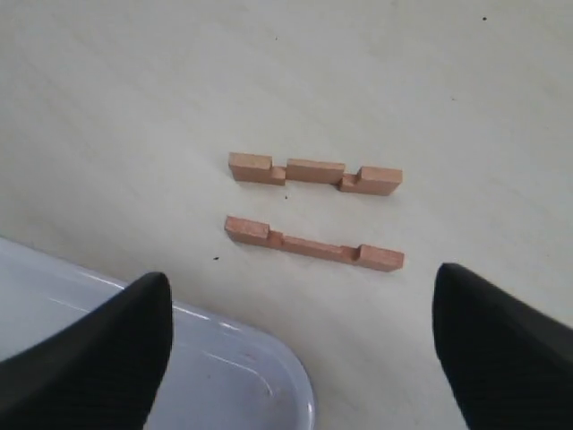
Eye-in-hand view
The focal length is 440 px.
Question: Compute the depth of the surface at (303,262) in camera coordinates. Answer in millimetres. A rough figure will do. Tell me briefly.
Answer: I'd estimate 204 millimeters.

Question: the depth at the surface at (27,327)? Answer in millimetres. A rough figure will do. Tell me briefly.
Answer: It's about 193 millimeters away.

Question: Of the two, the surface at (475,269) and the surface at (59,344), which one is farther back? Tell me briefly.
Answer: The surface at (475,269), I'd say.

Question: Estimate how far from the lens the surface at (209,242) is. Answer in millimetres. A rough figure will do. Tell me briefly.
Answer: The surface at (209,242) sits about 205 millimeters away.

